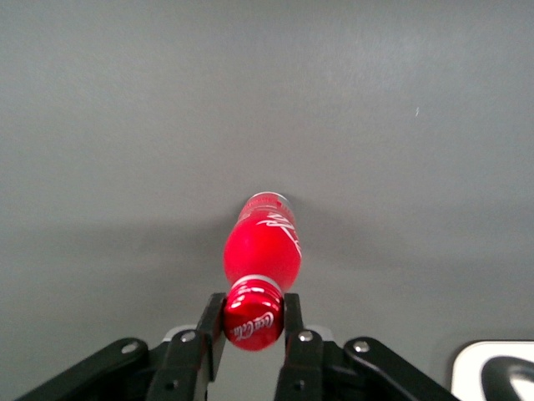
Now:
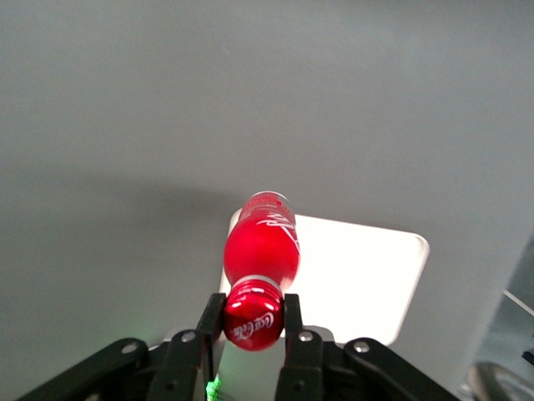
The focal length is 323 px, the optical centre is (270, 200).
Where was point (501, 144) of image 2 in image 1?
out of view
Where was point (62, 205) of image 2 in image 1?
hidden
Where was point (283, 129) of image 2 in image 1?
[512, 192]
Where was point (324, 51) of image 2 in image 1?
out of view
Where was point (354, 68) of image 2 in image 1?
out of view
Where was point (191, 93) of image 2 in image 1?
[362, 167]
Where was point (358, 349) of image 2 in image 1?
on the gripper
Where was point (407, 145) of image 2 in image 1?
out of view
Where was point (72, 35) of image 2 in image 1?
[179, 118]
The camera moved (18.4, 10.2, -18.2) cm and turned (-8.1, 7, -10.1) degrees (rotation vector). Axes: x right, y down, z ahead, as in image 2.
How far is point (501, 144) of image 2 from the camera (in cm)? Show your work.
Same point in image 1: out of view, so can't triangulate
Estimated depth ≈ 56.7 cm
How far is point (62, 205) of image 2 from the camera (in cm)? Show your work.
Same point in image 1: hidden, so can't triangulate
Estimated depth ≈ 54.1 cm
